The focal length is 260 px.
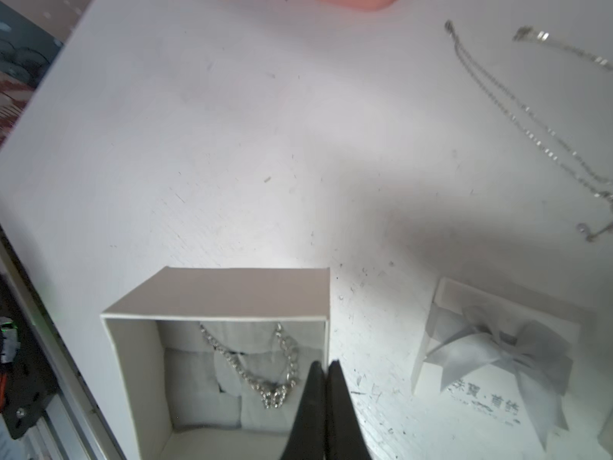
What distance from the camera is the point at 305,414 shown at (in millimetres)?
70

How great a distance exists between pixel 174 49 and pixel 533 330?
43.8 cm

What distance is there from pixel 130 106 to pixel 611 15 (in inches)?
18.73

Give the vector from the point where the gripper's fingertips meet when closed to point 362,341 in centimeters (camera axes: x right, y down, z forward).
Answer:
(3.7, 3.2, 10.5)

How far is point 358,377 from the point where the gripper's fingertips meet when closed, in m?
0.12

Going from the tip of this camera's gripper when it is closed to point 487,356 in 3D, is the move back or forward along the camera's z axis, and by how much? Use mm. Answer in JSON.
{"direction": "forward", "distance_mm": 50}

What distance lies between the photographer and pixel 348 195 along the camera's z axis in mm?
222

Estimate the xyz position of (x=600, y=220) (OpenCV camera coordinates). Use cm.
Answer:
(19.5, -0.6, 15.6)

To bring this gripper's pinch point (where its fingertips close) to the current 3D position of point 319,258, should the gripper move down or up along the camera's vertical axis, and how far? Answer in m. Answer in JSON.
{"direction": "up", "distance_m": 0.027}

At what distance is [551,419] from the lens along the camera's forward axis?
0.13 meters

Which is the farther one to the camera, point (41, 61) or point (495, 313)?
point (41, 61)

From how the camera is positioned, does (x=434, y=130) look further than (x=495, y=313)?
Yes

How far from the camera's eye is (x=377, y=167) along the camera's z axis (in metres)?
0.22

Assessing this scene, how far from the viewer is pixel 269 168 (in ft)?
0.84

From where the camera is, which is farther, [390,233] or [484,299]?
[390,233]

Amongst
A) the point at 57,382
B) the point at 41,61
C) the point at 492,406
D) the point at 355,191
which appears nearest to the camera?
the point at 492,406

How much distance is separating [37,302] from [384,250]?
436mm

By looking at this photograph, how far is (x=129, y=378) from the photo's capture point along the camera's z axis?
3.78 inches

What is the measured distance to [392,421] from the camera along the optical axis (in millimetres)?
185

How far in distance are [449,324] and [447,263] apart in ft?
0.15

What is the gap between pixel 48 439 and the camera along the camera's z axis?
1.003ft

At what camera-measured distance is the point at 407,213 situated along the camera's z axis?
20.2cm

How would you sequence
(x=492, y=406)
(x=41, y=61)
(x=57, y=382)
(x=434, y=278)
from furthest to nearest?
1. (x=41, y=61)
2. (x=57, y=382)
3. (x=434, y=278)
4. (x=492, y=406)

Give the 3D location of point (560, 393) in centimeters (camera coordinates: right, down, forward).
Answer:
(14.1, 8.5, 13.4)

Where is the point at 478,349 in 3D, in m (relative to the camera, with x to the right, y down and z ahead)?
(0.103, 0.066, 0.147)

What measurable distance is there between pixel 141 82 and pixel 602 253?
0.48 m

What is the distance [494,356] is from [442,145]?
0.14 metres
